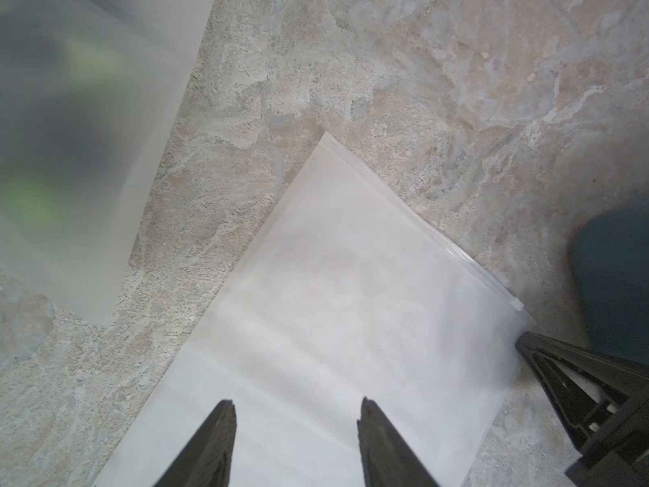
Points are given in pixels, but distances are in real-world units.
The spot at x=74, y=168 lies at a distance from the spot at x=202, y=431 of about 179 millimetres.
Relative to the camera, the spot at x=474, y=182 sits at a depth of 252 millimetres.
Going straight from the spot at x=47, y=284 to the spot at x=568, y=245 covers 419 millimetres.
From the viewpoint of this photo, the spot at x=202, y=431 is 73 millimetres away.
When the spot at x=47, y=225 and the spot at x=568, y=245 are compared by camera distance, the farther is the spot at x=568, y=245.
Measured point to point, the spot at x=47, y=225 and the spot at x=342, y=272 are 196 millimetres apart.
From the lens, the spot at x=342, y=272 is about 210 millimetres away.
